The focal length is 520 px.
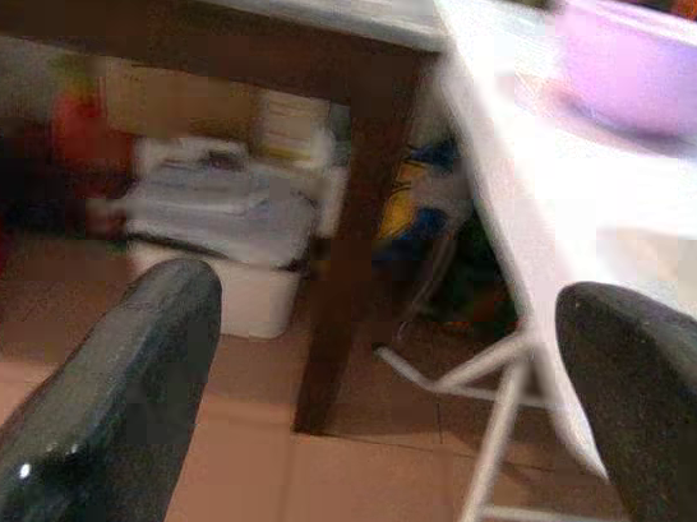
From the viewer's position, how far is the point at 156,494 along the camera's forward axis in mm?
72

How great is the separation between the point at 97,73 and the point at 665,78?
100.2 centimetres

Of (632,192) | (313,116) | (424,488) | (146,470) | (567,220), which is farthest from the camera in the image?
(313,116)

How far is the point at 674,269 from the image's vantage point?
209mm

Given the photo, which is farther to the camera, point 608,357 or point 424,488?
point 424,488

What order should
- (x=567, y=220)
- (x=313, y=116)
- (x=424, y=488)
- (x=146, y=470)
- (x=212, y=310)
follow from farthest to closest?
(x=313, y=116)
(x=424, y=488)
(x=567, y=220)
(x=212, y=310)
(x=146, y=470)

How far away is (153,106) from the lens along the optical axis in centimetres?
100.2

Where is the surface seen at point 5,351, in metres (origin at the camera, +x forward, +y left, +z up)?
(0.943, 0.618, -0.164)

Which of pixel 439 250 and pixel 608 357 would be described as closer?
pixel 608 357

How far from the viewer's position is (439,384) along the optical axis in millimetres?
878

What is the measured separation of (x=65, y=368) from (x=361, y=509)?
0.873 metres

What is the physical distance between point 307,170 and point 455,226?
34.6 centimetres

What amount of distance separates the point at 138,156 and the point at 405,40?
0.760 m

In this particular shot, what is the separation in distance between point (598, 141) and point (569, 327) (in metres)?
0.261

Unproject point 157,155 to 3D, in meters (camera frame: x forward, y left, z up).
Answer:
(1.034, 0.378, 0.210)

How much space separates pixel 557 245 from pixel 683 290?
0.162 feet

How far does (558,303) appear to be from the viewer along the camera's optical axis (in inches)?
3.99

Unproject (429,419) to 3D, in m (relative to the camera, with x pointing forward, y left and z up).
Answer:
(0.987, -0.155, -0.301)

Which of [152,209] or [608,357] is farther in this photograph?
[152,209]

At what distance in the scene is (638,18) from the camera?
0.387 metres

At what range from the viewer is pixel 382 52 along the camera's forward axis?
1.615ft

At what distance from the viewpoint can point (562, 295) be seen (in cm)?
10.0

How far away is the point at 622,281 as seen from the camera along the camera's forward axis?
195mm
